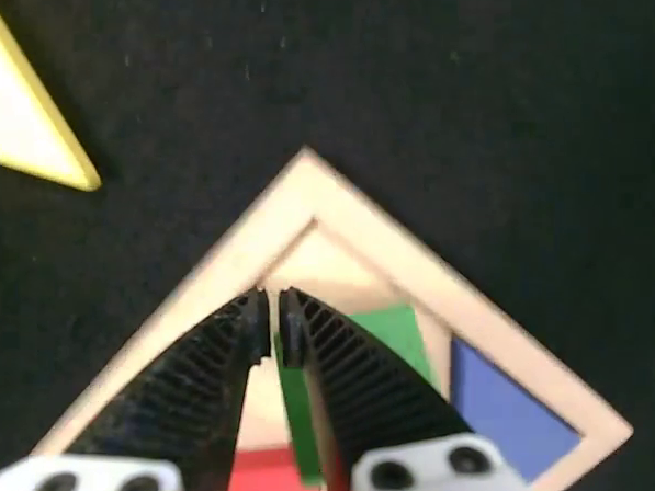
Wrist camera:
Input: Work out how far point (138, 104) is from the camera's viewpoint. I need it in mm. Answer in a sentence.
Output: Point (138, 104) appears at a camera distance of 115 millimetres.
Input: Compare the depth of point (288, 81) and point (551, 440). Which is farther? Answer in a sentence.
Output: Seen from the camera, of point (288, 81) and point (551, 440) the further one is point (551, 440).
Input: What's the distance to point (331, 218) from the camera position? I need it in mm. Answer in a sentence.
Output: From where the picture was taken, point (331, 218) is about 121 millimetres away.
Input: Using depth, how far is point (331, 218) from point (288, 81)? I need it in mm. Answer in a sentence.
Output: Point (288, 81) lies at a distance from point (331, 218) of about 34 millimetres.
